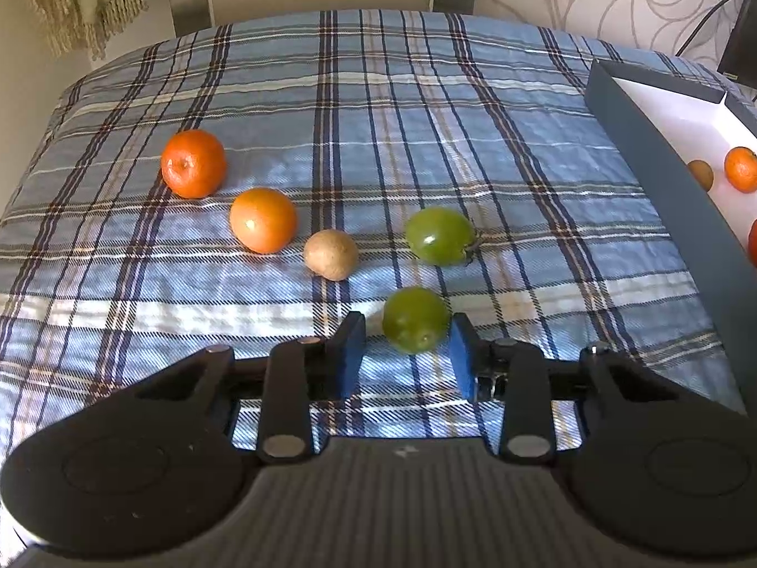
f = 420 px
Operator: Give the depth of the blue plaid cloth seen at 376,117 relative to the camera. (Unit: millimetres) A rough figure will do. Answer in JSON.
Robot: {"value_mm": 282}
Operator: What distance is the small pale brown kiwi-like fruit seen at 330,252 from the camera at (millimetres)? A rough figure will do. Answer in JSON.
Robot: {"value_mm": 176}
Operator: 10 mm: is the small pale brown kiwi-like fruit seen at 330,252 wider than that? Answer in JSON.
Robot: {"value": true}
